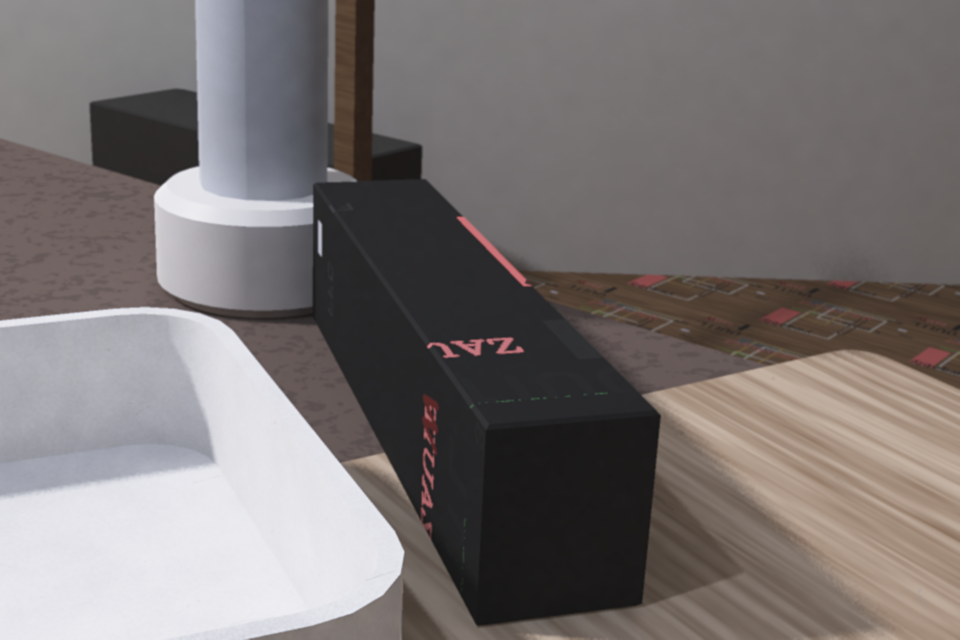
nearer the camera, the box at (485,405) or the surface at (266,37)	box at (485,405)
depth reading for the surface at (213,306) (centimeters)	43.3
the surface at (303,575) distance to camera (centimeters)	27.6
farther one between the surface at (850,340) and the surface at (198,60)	surface at (850,340)
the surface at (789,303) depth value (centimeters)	286.2
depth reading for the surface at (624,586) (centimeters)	28.5
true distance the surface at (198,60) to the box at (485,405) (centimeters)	20.9
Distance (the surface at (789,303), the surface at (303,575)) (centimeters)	267.3
